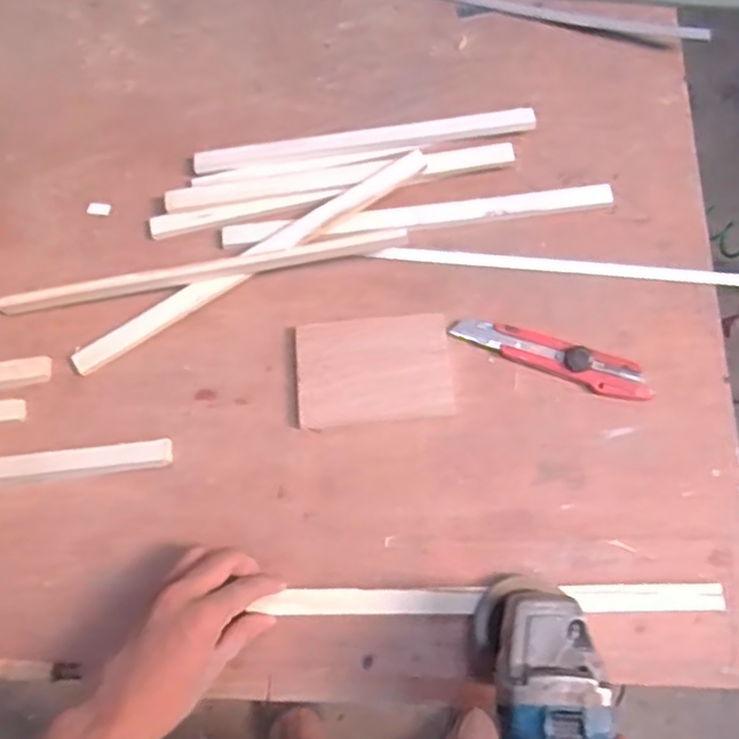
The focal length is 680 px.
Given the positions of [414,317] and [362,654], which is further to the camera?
[414,317]

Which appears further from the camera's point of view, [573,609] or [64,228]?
[64,228]

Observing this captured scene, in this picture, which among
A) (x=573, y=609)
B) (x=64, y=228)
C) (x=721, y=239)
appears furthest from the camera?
(x=721, y=239)

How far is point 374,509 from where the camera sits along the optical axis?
54.1 cm

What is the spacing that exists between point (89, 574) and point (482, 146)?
1.616 feet

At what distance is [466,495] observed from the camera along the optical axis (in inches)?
21.33

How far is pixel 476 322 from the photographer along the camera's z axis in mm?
581

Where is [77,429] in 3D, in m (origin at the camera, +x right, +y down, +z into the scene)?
(-0.245, 0.050, 0.573)

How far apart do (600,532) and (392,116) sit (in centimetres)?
42.4

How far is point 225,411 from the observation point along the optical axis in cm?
57.1

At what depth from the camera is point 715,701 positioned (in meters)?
1.24

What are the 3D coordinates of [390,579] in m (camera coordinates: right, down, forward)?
(0.016, 0.162, 0.528)

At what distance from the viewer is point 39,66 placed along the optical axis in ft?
2.25

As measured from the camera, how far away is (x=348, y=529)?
537mm

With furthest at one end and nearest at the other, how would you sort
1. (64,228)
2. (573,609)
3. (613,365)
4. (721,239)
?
(721,239), (64,228), (613,365), (573,609)

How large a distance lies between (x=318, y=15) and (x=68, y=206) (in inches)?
12.40

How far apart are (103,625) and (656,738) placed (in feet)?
3.69

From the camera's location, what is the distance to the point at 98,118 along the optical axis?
2.193 ft

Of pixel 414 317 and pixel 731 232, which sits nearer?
pixel 414 317

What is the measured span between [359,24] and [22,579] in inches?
23.47

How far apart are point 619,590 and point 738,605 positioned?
0.278ft

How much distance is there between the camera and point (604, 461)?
0.55 m

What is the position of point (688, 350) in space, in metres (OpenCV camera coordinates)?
(0.269, -0.016, 0.577)
